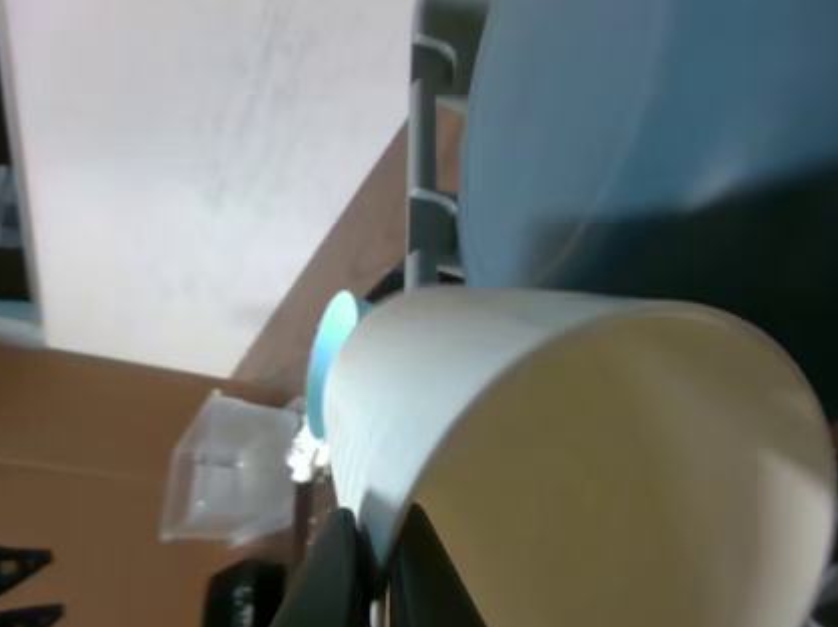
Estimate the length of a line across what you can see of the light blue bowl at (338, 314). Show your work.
Physical span: about 11.4 cm
Edge pixels: (307, 421), (352, 294)
Span in pixels = sqrt((352 - 307)^2 + (421 - 294)^2) = 135 px
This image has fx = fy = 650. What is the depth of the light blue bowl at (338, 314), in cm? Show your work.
Distance = focal length * physical span / span in pixels = 650 * 11.4 / 135 = 54.9 cm
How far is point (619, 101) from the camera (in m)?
0.14
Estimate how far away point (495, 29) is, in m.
0.23
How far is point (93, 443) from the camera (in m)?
1.20
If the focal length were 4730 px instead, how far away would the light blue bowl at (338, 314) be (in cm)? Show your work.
Distance = focal length * physical span / span in pixels = 4730 * 11.4 / 135 = 399.4 cm
